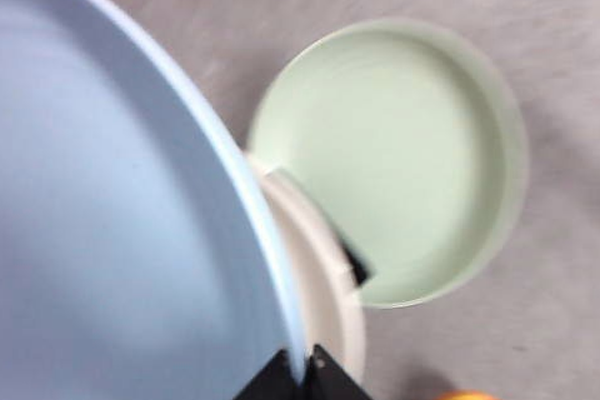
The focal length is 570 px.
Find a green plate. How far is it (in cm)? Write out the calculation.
Location: (390, 120)
Edge pixels: (320, 41), (487, 261)
Apparent span = sqrt((487 - 320)^2 + (261 - 41)^2) = 276 px
Actual span: about 19.4 cm
Depth = focal length * actual span / apparent span = 570 * 19.4 / 276 = 40.1 cm
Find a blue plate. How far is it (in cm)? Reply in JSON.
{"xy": [94, 285], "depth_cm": 16.3}
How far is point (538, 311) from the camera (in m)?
0.52
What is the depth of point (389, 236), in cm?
43.6
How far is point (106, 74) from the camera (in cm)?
14.1
